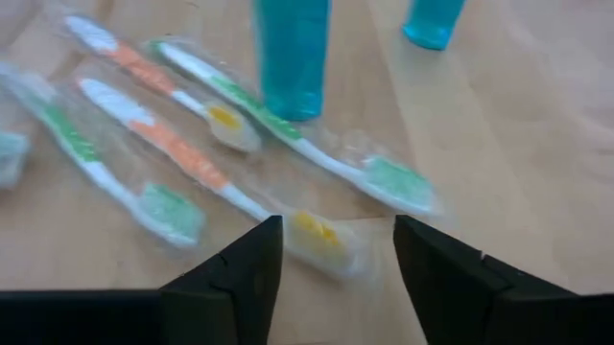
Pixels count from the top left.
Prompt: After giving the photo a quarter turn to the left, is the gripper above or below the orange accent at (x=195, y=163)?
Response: above

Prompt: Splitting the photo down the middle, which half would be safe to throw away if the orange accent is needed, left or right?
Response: right

